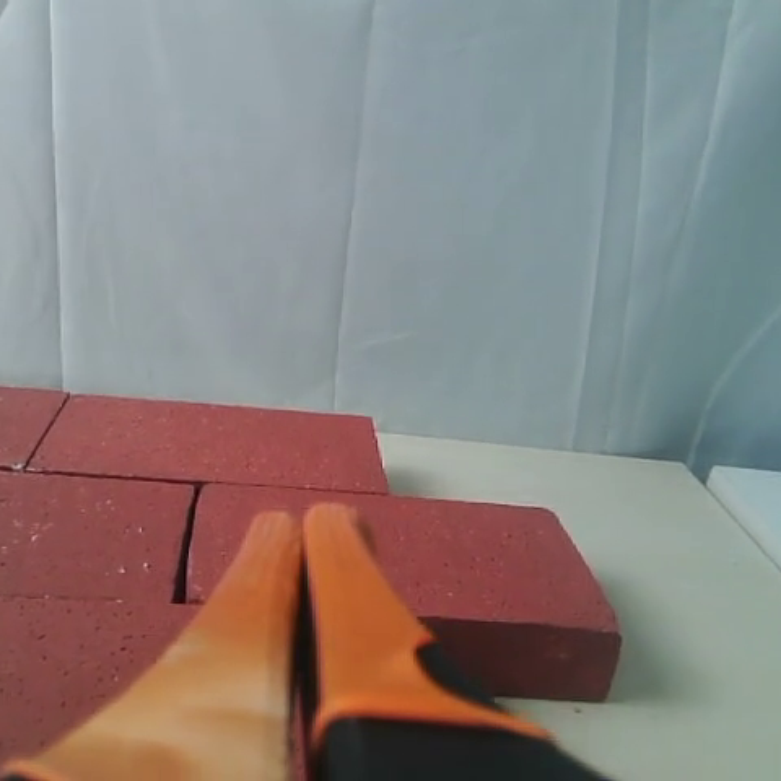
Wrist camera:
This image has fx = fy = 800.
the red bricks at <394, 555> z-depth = 18 in
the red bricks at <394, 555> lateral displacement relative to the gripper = 2 in to the right
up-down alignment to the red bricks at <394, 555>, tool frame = 8 in down
